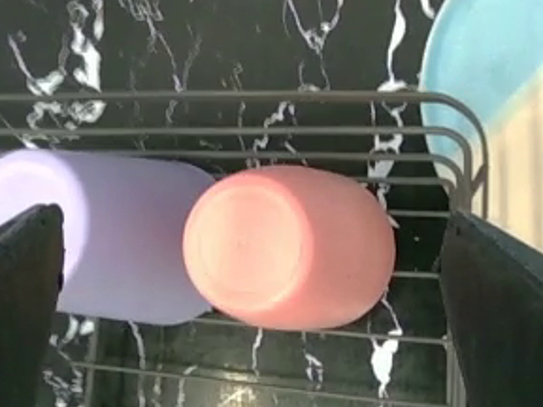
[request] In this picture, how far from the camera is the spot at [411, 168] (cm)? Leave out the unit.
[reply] 39.4
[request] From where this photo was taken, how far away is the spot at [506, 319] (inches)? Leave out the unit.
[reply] 4.4
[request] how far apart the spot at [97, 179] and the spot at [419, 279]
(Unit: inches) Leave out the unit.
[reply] 7.1
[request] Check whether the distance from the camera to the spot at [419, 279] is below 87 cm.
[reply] Yes.
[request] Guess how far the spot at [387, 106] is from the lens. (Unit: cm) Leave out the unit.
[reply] 40.2
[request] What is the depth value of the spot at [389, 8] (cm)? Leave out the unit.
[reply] 40.8
